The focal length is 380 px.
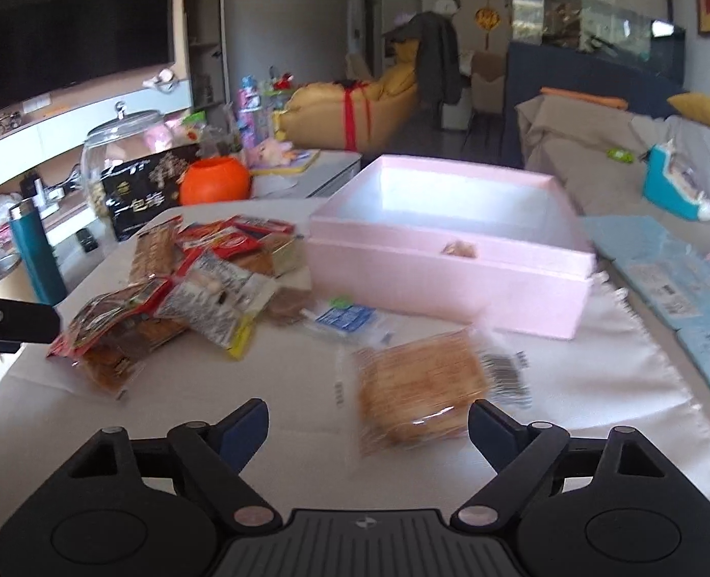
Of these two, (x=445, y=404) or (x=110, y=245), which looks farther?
(x=110, y=245)

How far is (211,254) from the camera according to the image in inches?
10.76

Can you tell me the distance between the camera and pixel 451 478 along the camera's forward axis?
16.3 cm

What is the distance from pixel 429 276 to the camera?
0.833 feet

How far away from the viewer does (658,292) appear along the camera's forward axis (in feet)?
1.449

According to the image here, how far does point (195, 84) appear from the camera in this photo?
2.271 metres

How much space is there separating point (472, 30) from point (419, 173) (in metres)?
5.194

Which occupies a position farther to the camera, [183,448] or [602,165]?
[602,165]

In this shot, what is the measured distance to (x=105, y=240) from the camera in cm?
74.6

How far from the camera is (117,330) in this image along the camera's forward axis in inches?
8.83

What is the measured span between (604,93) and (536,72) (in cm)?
34.9

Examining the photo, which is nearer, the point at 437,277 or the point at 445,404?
the point at 445,404

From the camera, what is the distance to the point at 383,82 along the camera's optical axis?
6.025 feet

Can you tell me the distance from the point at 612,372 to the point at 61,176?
2416 millimetres

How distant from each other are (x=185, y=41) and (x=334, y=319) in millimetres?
2620

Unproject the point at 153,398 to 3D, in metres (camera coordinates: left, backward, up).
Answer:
(0.131, -0.214, -0.069)

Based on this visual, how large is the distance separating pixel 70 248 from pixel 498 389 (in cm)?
96.1

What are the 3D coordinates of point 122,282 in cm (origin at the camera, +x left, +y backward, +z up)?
(24.2, -34.4, 1.0)

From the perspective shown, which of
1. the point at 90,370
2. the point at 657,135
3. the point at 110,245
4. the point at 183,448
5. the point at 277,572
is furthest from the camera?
the point at 657,135

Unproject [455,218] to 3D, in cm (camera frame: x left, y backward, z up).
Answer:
(-11.3, -41.7, 8.0)

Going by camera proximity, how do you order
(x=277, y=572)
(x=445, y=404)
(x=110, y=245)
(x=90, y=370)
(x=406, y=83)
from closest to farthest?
(x=277, y=572), (x=445, y=404), (x=90, y=370), (x=110, y=245), (x=406, y=83)

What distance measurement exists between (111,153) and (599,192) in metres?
1.218

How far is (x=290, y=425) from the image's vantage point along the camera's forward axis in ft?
0.647
